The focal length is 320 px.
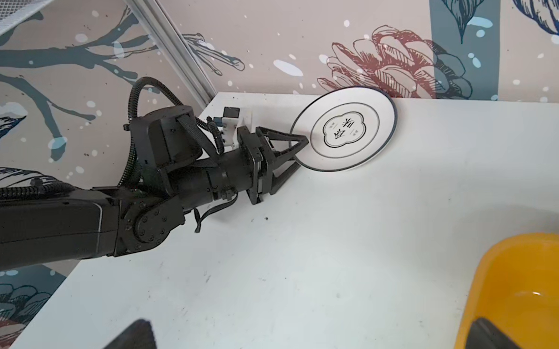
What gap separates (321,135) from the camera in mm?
525

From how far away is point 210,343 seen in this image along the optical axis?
39.9 centimetres

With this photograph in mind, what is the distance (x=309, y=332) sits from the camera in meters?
0.354

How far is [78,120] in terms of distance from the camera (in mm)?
631

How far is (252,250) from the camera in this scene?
452mm

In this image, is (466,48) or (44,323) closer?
(466,48)

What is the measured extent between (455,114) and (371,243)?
22.5 cm

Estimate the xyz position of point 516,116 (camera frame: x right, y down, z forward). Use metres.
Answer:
(0.321, -0.073, 0.392)

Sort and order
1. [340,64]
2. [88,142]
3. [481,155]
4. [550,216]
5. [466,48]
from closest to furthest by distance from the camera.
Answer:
[550,216] → [481,155] → [466,48] → [340,64] → [88,142]

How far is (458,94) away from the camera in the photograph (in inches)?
18.17

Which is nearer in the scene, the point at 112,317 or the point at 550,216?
the point at 550,216

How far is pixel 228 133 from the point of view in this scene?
495mm

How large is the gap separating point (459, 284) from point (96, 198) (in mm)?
367

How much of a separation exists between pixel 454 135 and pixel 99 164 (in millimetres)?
655

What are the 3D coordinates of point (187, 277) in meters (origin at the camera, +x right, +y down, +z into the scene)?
(-0.127, 0.136, 0.473)

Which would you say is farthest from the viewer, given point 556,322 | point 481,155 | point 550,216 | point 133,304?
point 133,304

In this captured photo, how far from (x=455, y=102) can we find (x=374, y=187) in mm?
182

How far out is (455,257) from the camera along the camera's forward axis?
0.329 metres

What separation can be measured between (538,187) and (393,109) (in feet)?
0.696

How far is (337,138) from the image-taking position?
0.505 metres

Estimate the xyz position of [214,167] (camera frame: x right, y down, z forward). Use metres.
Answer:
(-0.082, -0.010, 0.421)

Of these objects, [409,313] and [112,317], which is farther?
[112,317]

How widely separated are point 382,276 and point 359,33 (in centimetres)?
34.3
